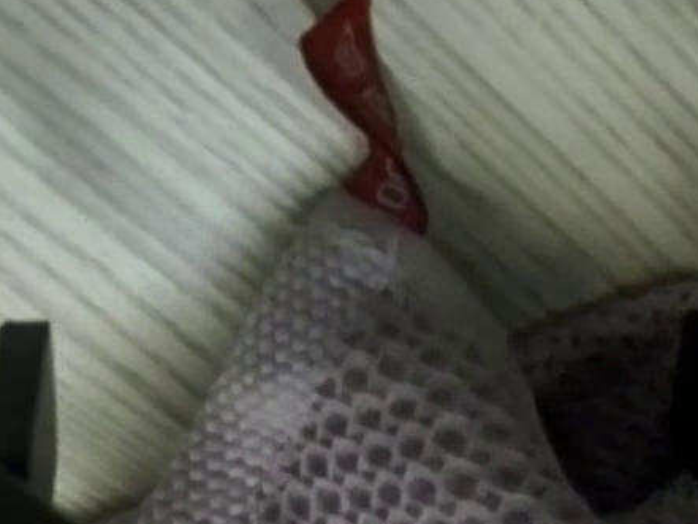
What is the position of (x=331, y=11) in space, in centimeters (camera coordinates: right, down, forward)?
(-0.3, -3.7, 17.1)

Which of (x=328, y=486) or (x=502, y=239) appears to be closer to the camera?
(x=328, y=486)

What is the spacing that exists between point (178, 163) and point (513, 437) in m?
0.068

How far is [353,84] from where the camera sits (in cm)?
17.8

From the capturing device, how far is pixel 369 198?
191 mm

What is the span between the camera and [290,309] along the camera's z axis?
184 millimetres

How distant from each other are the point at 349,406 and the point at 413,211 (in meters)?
0.036

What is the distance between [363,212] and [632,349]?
0.178 feet

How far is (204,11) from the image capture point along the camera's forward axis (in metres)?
0.176

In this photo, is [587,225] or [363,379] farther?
[587,225]

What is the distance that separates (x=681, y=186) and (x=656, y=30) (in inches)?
1.12

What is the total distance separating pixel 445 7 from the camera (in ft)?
0.589

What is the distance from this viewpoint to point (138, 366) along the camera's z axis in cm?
21.2

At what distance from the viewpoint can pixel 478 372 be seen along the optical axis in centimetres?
17.7

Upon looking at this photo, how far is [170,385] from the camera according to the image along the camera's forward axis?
21.5 cm

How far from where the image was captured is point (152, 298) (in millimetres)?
204

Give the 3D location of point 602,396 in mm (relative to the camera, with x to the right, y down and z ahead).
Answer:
(42, 23, 210)

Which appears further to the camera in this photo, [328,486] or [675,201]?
[675,201]

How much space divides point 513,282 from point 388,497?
0.052 metres

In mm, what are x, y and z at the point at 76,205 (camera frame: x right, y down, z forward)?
(-46, -10, 192)
